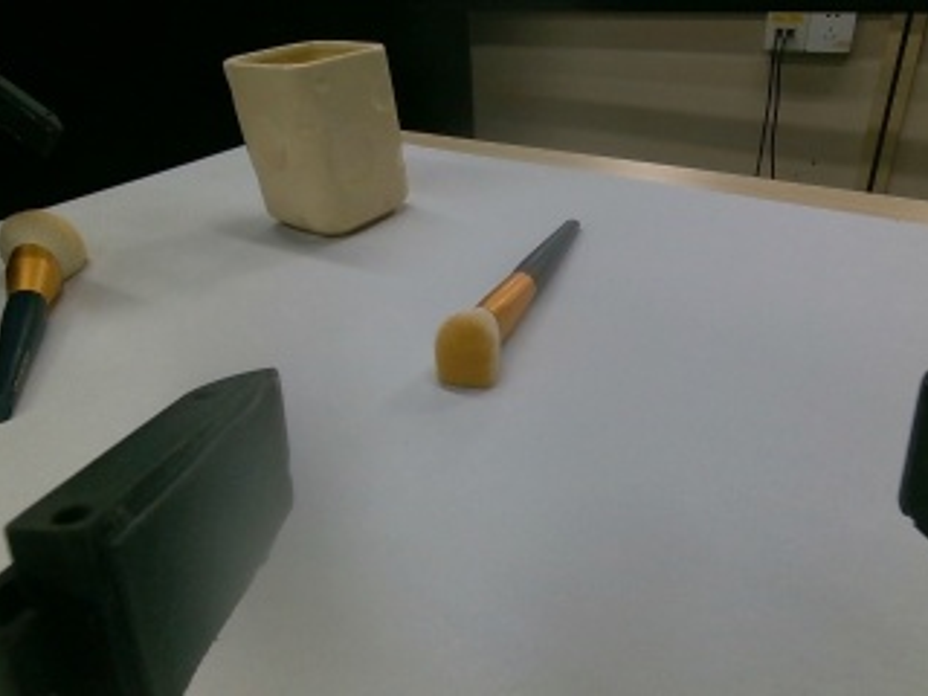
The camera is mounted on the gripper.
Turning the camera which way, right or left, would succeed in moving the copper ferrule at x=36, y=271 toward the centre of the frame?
Left
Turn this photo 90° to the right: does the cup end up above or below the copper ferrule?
Below
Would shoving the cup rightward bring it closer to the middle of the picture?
Yes
